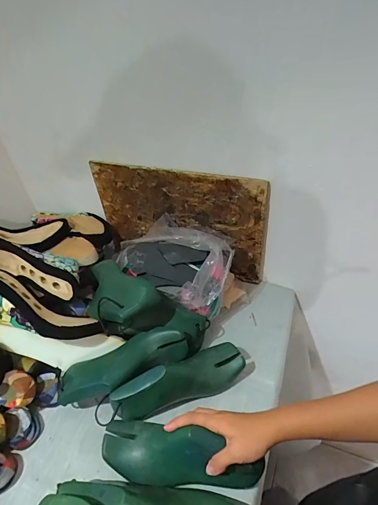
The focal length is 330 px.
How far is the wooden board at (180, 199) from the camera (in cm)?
69.1
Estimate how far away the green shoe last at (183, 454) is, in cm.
45.7
